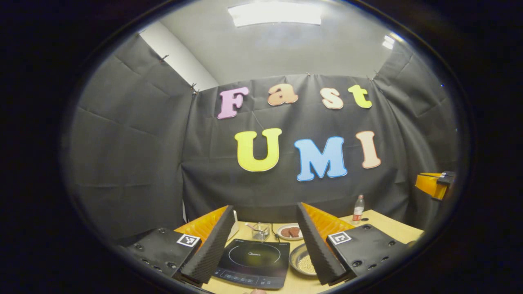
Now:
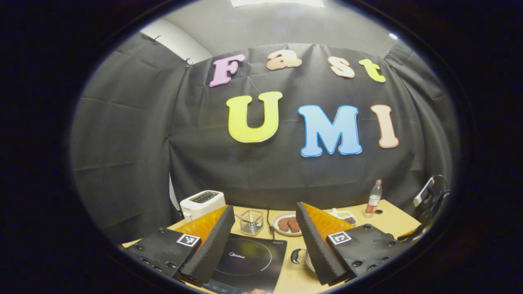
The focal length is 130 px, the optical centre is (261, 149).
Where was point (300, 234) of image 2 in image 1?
[300, 238]
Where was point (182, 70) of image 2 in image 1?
[189, 97]
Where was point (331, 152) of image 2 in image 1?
[321, 176]
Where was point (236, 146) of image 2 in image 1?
[244, 173]
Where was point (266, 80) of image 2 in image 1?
[267, 116]
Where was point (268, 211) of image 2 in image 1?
[272, 224]
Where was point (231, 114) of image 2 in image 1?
[240, 147]
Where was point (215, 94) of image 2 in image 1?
[224, 127]
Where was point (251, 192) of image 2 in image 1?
[258, 210]
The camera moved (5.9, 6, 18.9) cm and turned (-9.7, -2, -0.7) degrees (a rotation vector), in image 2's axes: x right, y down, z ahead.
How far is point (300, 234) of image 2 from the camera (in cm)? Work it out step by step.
In image 1: (300, 238)
Lens distortion: too large to triangulate
Depth ≈ 43.1 cm
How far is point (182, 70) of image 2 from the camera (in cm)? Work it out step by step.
In image 1: (189, 97)
Lens distortion: too large to triangulate
Depth ≈ 94.9 cm
